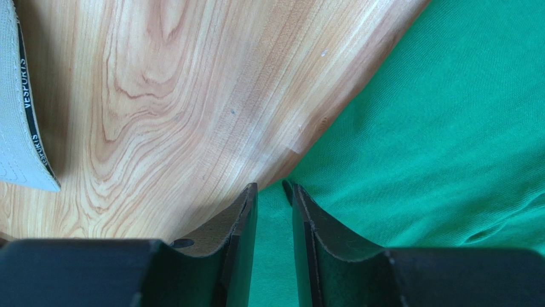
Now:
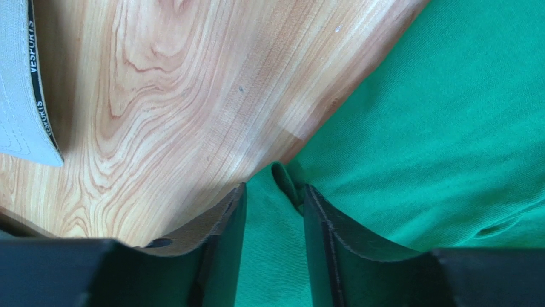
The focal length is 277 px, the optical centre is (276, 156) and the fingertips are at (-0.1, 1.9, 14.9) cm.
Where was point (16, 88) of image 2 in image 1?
[11, 124]
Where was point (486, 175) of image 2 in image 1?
[471, 185]
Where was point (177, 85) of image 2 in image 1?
[170, 110]
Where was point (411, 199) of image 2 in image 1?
[402, 211]
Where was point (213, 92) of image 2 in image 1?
[205, 115]
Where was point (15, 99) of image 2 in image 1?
[10, 134]
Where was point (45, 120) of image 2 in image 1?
[41, 152]
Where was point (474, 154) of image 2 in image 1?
[459, 166]
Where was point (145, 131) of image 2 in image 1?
[141, 154]
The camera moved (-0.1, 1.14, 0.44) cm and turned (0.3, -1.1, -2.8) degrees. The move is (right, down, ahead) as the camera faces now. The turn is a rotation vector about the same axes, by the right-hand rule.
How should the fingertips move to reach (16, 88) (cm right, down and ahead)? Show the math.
In image 1: (11, 124)
Lens distortion: small
With the camera's turn undone = (11, 124) rotated by (-0.3, 1.1, 2.8) degrees = (23, 113)
Parallax in y = 113 - 88 = 25 px
Pixels from centre = 113 - 156 = -43 px
Depth = (focal length * move down - pixels from centre * move ahead) / parallax = (277 * 1.14 - (-43) * 0.44) / 25 = (315.78 - (-18.92)) / 25 = 334.7 / 25 = 13.4 cm
Right of the camera = (x - centre x) * depth / focal length = (16 - 276) * 13.4 / 277 = -12.6 cm
Down from the camera = (y - centre y) * depth / focal length = (88 - 156) * 13.4 / 277 = -3.3 cm
Offset = (right, down, depth) - fingertips = (-12.6, -3.3, 13.4) - (-0.1, 1.9, 14.9) = (-12.5, -5.2, -1.5) cm
Would closing now pinch that exact spot? no
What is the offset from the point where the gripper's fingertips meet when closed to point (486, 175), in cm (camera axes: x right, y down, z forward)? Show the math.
In image 1: (471, 185)
Lens distortion: small
With the camera's turn undone = (471, 185) rotated by (-0.3, 1.1, 2.8) degrees = (477, 197)
Parallax in y = 197 - 175 = 22 px
Pixels from centre = 197 - 156 = 41 px
Depth = (focal length * move down - pixels from centre * move ahead) / parallax = (277 * 1.14 - 41 * 0.44) / 22 = (315.78 - 18.04) / 22 = 297.74 / 22 = 13.5 cm
Right of the camera ~ 10.4 cm
Down from the camera ~ 0.9 cm
Offset = (right, down, depth) - fingertips = (10.4, 0.9, 13.5) - (-0.1, 1.9, 14.9) = (10.5, -1.0, -1.4) cm
Would closing now pinch that exact spot? no
